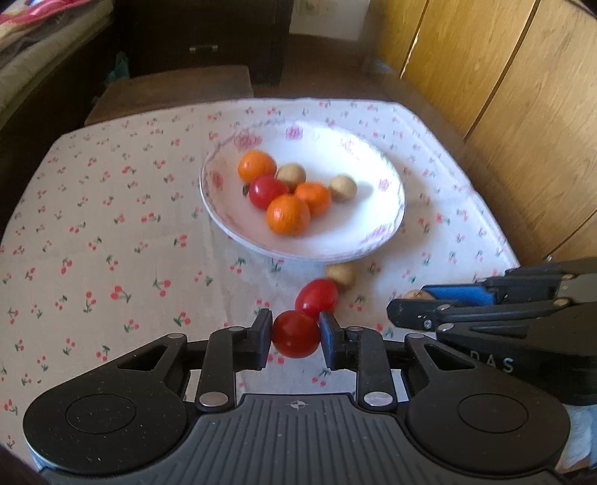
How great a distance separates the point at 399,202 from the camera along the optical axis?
24.1cm

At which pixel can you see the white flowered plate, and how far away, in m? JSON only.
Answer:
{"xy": [371, 247], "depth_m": 0.206}

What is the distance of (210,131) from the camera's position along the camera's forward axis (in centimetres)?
32.1

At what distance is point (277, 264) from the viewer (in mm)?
228

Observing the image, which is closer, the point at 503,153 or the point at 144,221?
the point at 144,221

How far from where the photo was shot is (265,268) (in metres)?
0.225

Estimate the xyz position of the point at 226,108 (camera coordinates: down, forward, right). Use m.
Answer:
(-0.204, 0.348, -0.101)

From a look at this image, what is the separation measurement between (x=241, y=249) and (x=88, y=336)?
0.149m

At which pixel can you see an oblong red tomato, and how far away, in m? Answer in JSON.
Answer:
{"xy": [317, 298], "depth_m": 0.192}

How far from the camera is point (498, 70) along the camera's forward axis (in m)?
0.489

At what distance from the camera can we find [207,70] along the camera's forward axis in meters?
0.421

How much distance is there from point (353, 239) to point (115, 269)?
0.680ft

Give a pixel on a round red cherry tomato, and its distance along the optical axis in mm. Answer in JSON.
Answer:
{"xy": [294, 340], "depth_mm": 138}

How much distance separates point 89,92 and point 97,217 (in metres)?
0.530

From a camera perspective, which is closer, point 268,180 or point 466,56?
point 268,180

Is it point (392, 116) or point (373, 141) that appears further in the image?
point (392, 116)

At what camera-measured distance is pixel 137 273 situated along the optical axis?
20.3cm

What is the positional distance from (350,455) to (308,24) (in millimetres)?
1477

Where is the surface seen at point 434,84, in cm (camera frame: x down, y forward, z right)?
(-57.7, 75.1, 47.0)

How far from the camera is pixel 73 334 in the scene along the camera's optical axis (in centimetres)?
16.1
